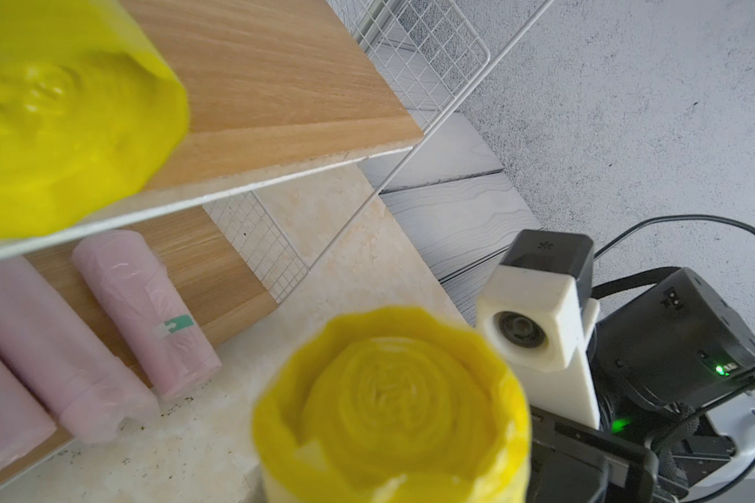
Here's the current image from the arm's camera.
[INFO] the pink roll at 92,391 lateral offset: 18.8 centimetres to the left
[INFO] lateral move to align with the smooth light-brown wooden board at 228,301: 17.1 centimetres to the left
